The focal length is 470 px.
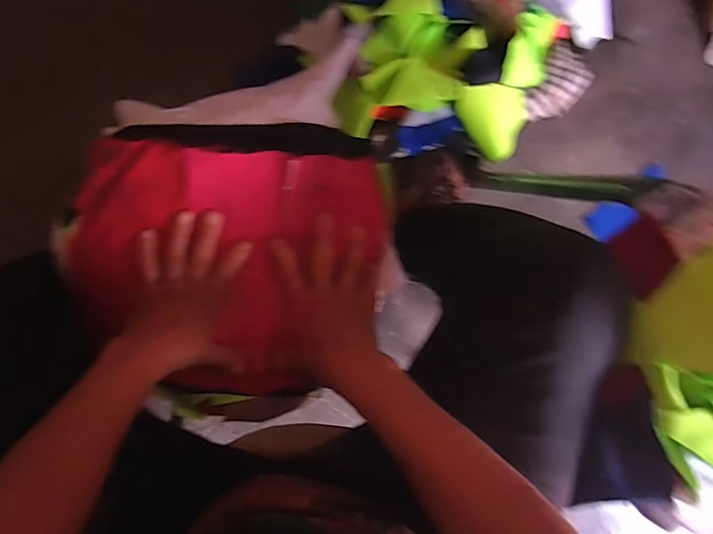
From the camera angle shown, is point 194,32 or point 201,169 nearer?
point 201,169

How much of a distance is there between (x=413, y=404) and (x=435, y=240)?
15.51 inches

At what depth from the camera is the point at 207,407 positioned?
47.8 centimetres

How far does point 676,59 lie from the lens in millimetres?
877

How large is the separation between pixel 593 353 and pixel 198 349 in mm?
324

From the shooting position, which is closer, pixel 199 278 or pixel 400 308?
pixel 199 278

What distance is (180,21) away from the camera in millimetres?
711

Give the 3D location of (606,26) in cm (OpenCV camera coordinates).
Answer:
(36.0, -35.4, 72.6)

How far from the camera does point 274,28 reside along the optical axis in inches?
30.07

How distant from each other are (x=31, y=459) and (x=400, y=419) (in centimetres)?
26.2

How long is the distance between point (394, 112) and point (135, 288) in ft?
1.429

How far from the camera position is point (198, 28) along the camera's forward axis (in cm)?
72.7

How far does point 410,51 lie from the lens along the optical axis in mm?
629

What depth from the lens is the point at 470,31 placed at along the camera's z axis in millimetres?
636

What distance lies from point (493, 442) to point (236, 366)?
242mm

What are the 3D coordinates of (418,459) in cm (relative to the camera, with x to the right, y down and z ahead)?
(4.3, 14.3, 35.6)

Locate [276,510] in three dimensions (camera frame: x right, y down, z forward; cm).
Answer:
(-6.3, 18.5, 35.2)

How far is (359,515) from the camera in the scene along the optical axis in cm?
35.7

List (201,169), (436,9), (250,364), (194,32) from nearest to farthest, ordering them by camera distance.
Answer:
1. (201,169)
2. (250,364)
3. (436,9)
4. (194,32)

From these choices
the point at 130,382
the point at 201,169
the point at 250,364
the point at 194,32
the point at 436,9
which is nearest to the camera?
the point at 130,382

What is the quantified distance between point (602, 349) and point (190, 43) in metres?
0.722

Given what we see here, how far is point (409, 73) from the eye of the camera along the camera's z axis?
2.088 ft

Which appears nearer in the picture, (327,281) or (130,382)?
(130,382)
